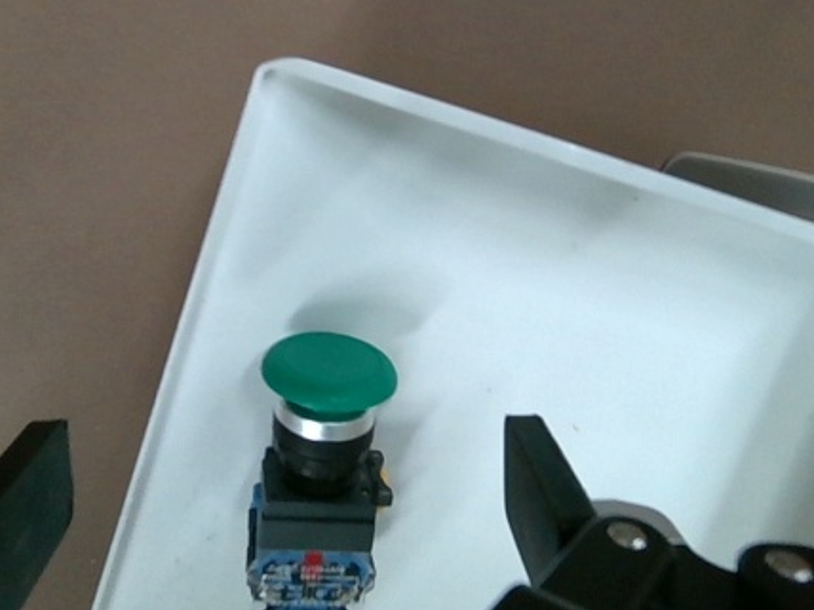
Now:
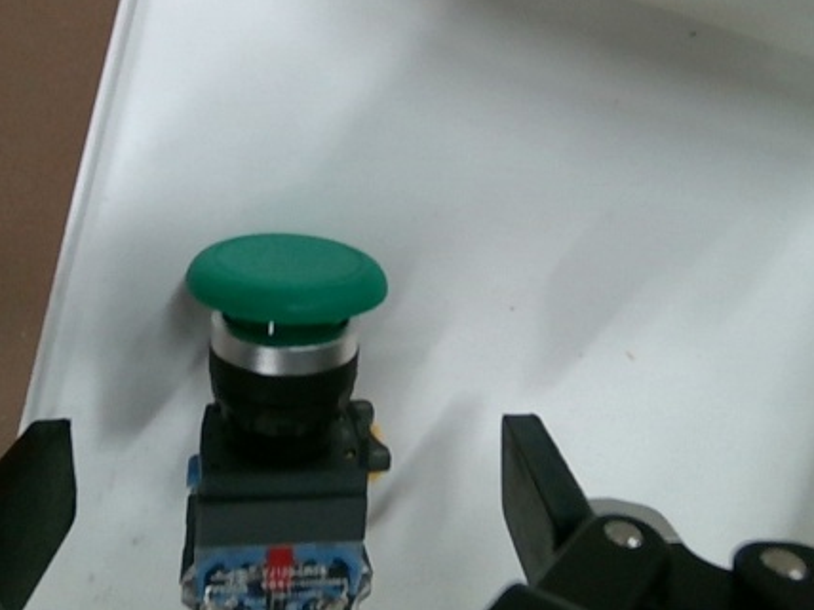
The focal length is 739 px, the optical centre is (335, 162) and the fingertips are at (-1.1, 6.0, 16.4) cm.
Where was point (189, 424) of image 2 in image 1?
[253, 459]
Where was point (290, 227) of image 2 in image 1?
[331, 327]
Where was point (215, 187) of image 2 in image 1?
[283, 302]
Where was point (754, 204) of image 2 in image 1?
[681, 319]
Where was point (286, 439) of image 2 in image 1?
[322, 481]
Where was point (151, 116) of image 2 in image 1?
[240, 249]
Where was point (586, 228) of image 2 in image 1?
[549, 335]
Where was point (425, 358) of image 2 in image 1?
[422, 422]
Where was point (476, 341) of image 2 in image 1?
[462, 412]
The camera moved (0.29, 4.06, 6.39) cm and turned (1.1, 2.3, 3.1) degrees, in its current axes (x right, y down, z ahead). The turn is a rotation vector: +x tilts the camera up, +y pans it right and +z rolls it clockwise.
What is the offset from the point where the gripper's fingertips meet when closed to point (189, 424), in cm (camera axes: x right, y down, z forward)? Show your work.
In image 1: (253, 459)
Lens distortion: small
With the camera's turn undone = (253, 459) rotated by (-1.1, -2.3, -3.1) degrees = (239, 482)
Parallax in y = 482 - 424 = 58 px
Pixels from centre = 482 - 162 = 320 px
Depth = (focal length × move down - pixels from centre × move ahead) / parallax = (739 × 4.06 - 320 × 6.39) / 58 = (3000.34 - 2044.8) / 58 = 955.54 / 58 = 16.5 cm
Right of the camera = (x - centre x) × depth / focal length = (189 - 335) × 16.5 / 739 = -3.3 cm
Down from the camera = (y - centre y) × depth / focal length = (424 - 162) × 16.5 / 739 = 5.8 cm
From the fingertips = (right, down, depth) - fingertips = (-3.3, 5.8, 16.5) - (-1.1, 6.0, 16.4) = (-2.2, -0.2, 0.1) cm
Between the fingers? maybe
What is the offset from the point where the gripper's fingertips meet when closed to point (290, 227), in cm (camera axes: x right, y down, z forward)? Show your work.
In image 1: (331, 327)
Lens distortion: small
With the camera's turn undone = (331, 327) rotated by (-1.1, -2.3, -3.1) degrees = (311, 343)
Parallax in y = 343 - 227 = 116 px
Pixels from centre = 343 - 162 = 181 px
Depth = (focal length × move down - pixels from centre × move ahead) / parallax = (739 × 4.06 - 181 × 6.39) / 116 = (3000.34 - 1156.59) / 116 = 1843.75 / 116 = 15.9 cm
Right of the camera = (x - centre x) × depth / focal length = (290 - 335) × 15.9 / 739 = -1.0 cm
Down from the camera = (y - centre y) × depth / focal length = (227 - 162) × 15.9 / 739 = 1.4 cm
From the fingertips = (right, down, depth) - fingertips = (-1.0, 1.4, 15.9) - (-1.1, 6.0, 16.4) = (0.1, -4.6, -0.5) cm
Between the fingers? no
